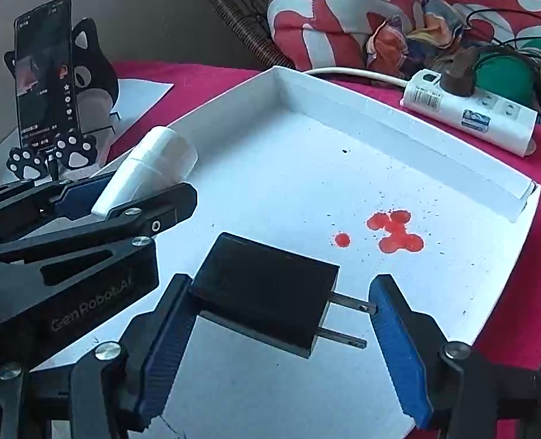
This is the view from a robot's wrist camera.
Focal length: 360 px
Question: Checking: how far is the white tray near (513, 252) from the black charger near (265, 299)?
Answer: Approx. 14.6 centimetres.

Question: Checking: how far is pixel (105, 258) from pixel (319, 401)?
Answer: Approx. 12.7 centimetres.

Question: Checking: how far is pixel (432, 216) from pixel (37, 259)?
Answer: Approx. 23.1 centimetres.

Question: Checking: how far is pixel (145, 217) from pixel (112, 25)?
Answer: Approx. 49.9 centimetres.

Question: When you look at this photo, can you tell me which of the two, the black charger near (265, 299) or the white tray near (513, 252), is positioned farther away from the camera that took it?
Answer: The white tray.

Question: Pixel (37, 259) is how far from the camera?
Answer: Approx. 10.9 centimetres.

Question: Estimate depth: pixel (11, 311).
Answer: Approx. 7.7 centimetres.

